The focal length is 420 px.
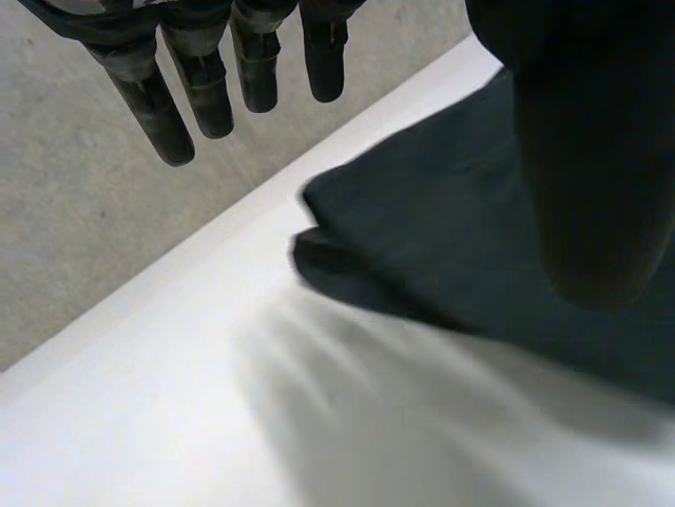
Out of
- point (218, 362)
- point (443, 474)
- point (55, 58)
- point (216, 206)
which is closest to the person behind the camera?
point (443, 474)

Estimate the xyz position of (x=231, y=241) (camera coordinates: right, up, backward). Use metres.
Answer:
(-0.137, 0.020, -0.530)

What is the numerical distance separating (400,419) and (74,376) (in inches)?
15.68

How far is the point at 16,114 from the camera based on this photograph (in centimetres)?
53.2

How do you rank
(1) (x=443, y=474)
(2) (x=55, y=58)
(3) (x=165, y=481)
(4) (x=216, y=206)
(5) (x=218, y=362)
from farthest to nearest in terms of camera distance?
(4) (x=216, y=206), (2) (x=55, y=58), (5) (x=218, y=362), (3) (x=165, y=481), (1) (x=443, y=474)

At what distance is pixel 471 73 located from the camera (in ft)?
1.927

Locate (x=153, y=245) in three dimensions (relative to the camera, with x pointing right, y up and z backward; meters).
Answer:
(-0.288, 0.018, -0.642)

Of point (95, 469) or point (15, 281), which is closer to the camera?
point (95, 469)

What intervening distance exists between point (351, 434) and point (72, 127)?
1.909 feet

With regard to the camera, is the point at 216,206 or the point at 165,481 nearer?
the point at 165,481

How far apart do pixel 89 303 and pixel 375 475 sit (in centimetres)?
58.3

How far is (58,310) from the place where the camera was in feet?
1.959

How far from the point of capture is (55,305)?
59.4 cm

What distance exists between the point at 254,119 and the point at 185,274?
11.76 inches

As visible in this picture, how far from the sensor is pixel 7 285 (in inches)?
22.15

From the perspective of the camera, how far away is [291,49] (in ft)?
2.253

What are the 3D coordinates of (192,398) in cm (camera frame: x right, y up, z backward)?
(-10.4, -10.1, -29.4)

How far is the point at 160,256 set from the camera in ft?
2.129

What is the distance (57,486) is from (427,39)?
2.866 ft

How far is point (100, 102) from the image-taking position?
0.573 m

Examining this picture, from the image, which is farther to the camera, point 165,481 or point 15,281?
point 15,281

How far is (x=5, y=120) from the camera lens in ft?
1.732

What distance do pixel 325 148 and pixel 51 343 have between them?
1.629 feet
